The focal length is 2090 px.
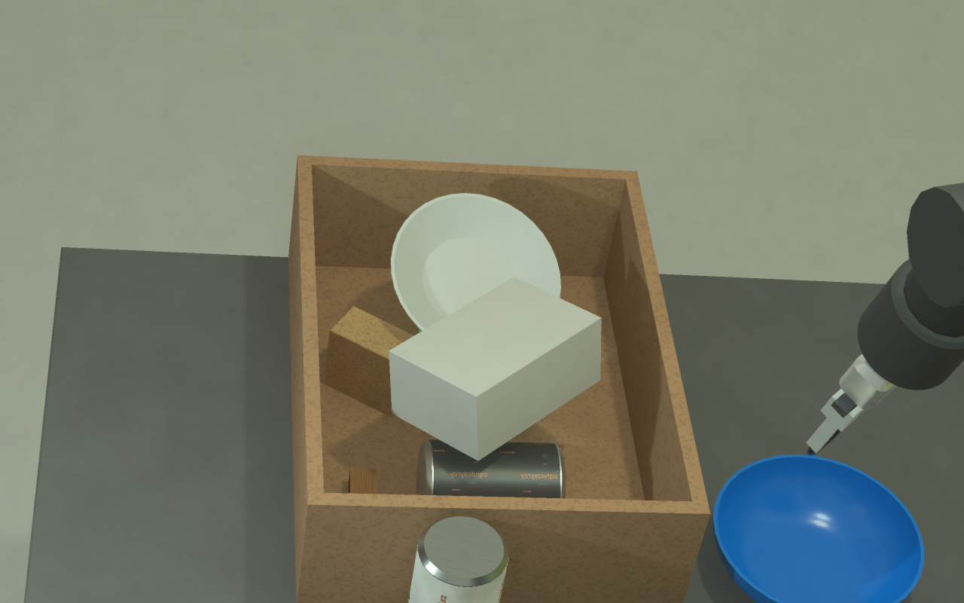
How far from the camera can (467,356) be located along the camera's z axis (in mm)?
1604

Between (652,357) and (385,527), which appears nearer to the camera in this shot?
(385,527)

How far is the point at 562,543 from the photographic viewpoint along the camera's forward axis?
1567mm

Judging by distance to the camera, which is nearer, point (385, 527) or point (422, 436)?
point (385, 527)

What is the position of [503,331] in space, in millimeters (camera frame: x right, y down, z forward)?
(17, 23, 1633)

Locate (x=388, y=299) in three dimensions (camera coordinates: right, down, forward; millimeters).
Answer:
(-83, -2, 1856)

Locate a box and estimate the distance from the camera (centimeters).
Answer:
(495,367), 159.1 centimeters

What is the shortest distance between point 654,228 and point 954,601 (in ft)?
4.362

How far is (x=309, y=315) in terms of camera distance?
5.440 feet

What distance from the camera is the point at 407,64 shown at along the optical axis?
10.409ft

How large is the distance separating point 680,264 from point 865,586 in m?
1.268

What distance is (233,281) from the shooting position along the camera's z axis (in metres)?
1.852

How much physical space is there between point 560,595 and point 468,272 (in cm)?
30.2

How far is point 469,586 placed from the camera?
147.9 cm

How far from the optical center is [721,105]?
10.498 ft

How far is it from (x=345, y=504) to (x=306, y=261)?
264 millimetres

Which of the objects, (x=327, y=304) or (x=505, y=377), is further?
(x=327, y=304)

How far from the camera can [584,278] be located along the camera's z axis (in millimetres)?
1911
